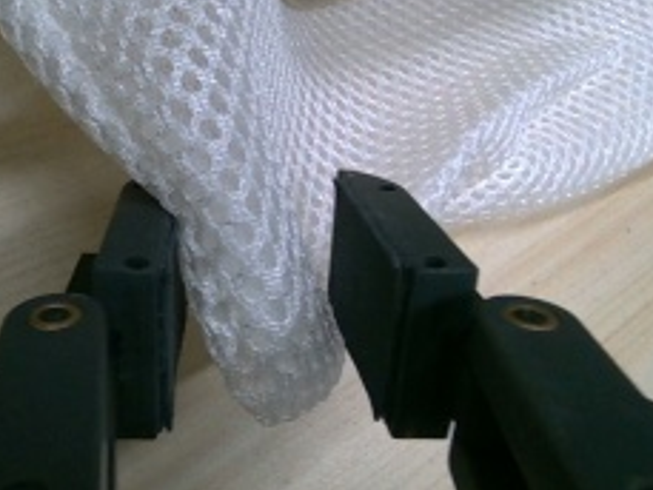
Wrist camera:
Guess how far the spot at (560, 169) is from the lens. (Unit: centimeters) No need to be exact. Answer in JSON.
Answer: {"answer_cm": 16}
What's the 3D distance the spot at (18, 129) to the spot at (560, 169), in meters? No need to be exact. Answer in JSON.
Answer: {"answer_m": 0.13}
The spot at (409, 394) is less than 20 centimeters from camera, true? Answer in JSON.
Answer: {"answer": true}
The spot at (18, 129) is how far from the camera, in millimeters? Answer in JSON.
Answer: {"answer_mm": 115}
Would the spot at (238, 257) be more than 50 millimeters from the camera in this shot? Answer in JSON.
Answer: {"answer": true}
